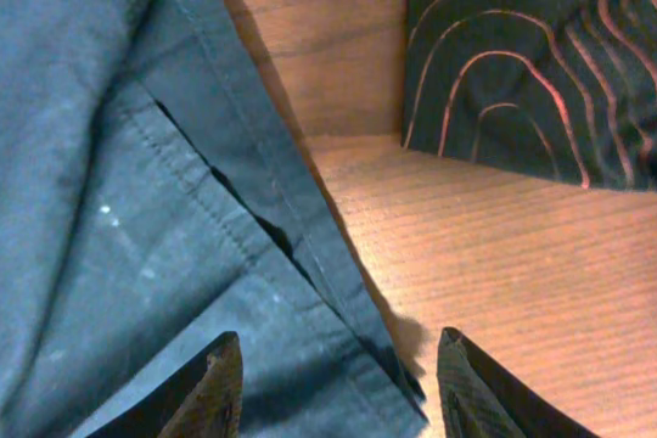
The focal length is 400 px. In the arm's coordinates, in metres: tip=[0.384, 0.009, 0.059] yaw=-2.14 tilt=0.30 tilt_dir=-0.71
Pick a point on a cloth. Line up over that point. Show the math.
Cloth: at (99, 219)
Spot straight below the gripper: (330, 278)
Gap right in the picture ≈ -0.094 m
Gap up in the picture ≈ 0.024 m
Picture right, in the arm's axes = (cos(yaw), sin(yaw)) = (cos(-2.14), sin(-2.14)) = (-0.539, -0.842)
Picture up, in the arm's axes = (-sin(yaw), cos(yaw)) = (0.842, -0.539)
Move = gap right × picture right + gap up × picture up = -0.094 × (-0.539, -0.842) + 0.024 × (0.842, -0.539) = (0.071, 0.066) m
New position = tip + move = (0.384, 0.009) + (0.071, 0.066) = (0.455, 0.075) m
Length of the move = √(0.071² + 0.066²) = 0.097 m
Lined up before moving (within 0.02 m)? 0.097 ≥ 0.02, so no
